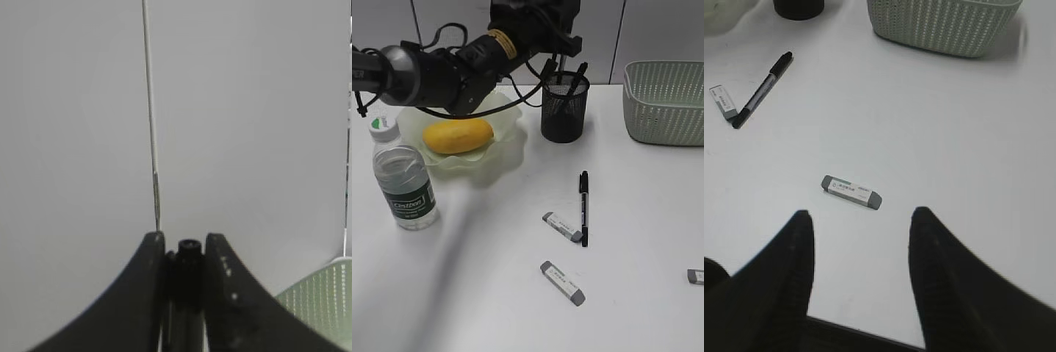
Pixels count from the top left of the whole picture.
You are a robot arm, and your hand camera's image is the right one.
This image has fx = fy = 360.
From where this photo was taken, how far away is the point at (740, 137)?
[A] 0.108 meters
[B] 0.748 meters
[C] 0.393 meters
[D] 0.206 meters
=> C
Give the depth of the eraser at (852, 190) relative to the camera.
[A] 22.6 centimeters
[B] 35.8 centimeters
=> B
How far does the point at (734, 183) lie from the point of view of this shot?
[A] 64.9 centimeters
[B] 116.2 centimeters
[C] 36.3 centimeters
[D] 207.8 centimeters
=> C
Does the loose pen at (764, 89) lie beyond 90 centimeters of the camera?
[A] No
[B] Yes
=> A
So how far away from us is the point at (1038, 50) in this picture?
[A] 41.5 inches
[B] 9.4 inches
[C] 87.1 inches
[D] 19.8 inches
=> D
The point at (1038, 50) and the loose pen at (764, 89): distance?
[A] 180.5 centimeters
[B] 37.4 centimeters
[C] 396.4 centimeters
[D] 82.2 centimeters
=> B
